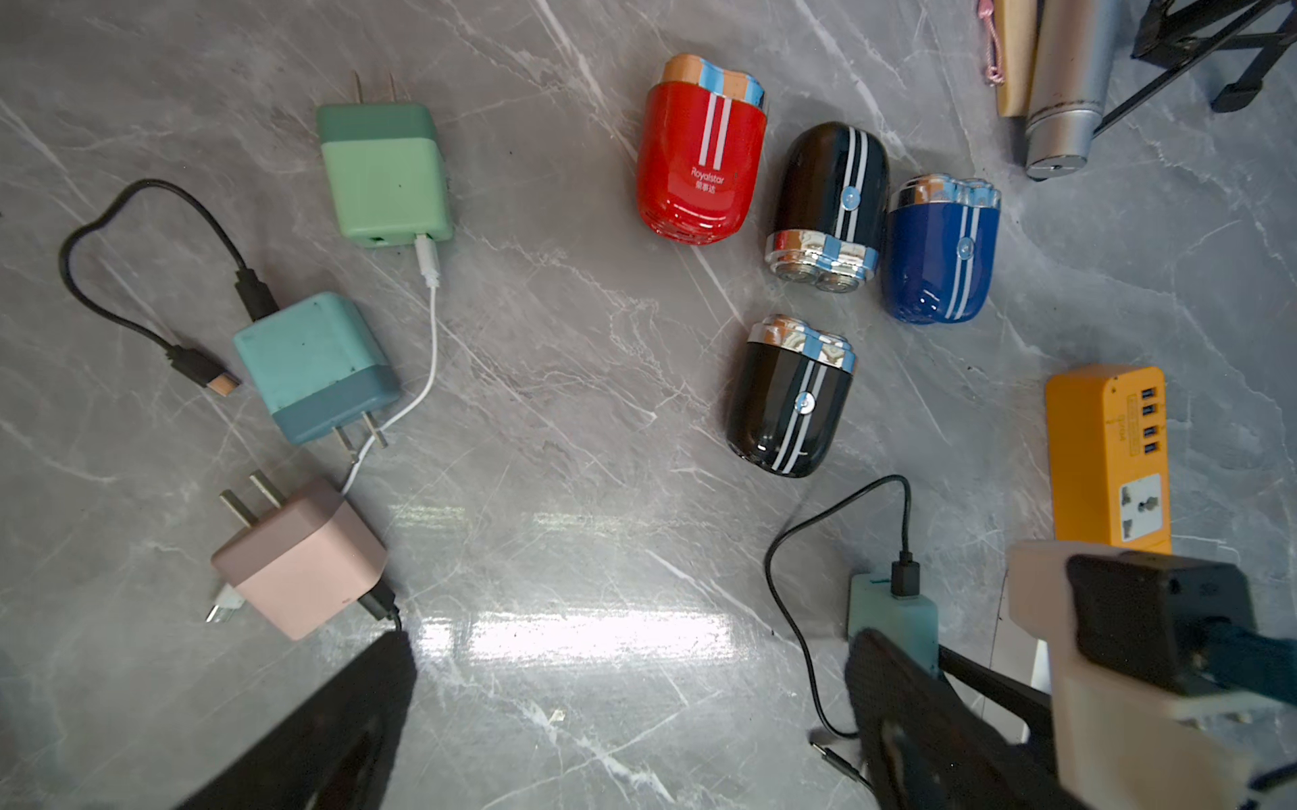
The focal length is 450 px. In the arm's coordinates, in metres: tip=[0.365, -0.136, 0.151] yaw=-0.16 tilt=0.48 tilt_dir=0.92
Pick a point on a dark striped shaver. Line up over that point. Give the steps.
Dark striped shaver: pixel (826, 240)
Where the gripper would land: (569, 493)
Error right in the picture ~ 0.116 m
Error up in the picture ~ 0.114 m
Picture right, in the arm's axes = (cos(yaw), sin(yaw)) = (cos(-0.16), sin(-0.16)) = (0.987, -0.159)
Picture up, in the arm's axes = (-sin(yaw), cos(yaw)) = (0.159, 0.987)
Move = error right * picture right + error up * picture up = 0.116 * (0.987, -0.159) + 0.114 * (0.159, 0.987) = (0.133, 0.094) m
Goal = tip + move = (0.365, -0.136) + (0.133, 0.094) = (0.498, -0.042) m
Distance to move = sqrt(0.133**2 + 0.094**2) = 0.163 m
Lined up to begin with (within 0.02 m)? 0.163 >= 0.02, so no
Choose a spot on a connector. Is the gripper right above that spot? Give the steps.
Connector: pixel (191, 361)
Where the gripper would land: (569, 493)
Error right in the picture ~ -0.151 m
Error up in the picture ~ 0.061 m
Picture right, in the arm's axes = (cos(yaw), sin(yaw)) = (cos(-0.16), sin(-0.16)) = (0.987, -0.159)
Picture up, in the arm's axes = (-sin(yaw), cos(yaw)) = (0.159, 0.987)
Move = error right * picture right + error up * picture up = -0.151 * (0.987, -0.159) + 0.061 * (0.159, 0.987) = (-0.139, 0.084) m
Goal = tip + move = (0.365, -0.136) + (-0.139, 0.084) = (0.226, -0.052) m
Distance to move = sqrt((-0.139)**2 + 0.084**2) = 0.162 m
Lined up (within 0.02 m)? 0.162 >= 0.02, so no
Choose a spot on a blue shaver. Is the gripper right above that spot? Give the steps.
Blue shaver: pixel (943, 221)
Where the gripper would land: (569, 493)
Error right in the picture ~ 0.184 m
Error up in the picture ~ 0.128 m
Picture right, in the arm's axes = (cos(yaw), sin(yaw)) = (cos(-0.16), sin(-0.16)) = (0.987, -0.159)
Picture up, in the arm's axes = (-sin(yaw), cos(yaw)) = (0.159, 0.987)
Move = error right * picture right + error up * picture up = 0.184 * (0.987, -0.159) + 0.128 * (0.159, 0.987) = (0.202, 0.097) m
Goal = tip + move = (0.365, -0.136) + (0.202, 0.097) = (0.567, -0.039) m
Distance to move = sqrt(0.202**2 + 0.097**2) = 0.224 m
Lined up (within 0.02 m)? 0.224 >= 0.02, so no
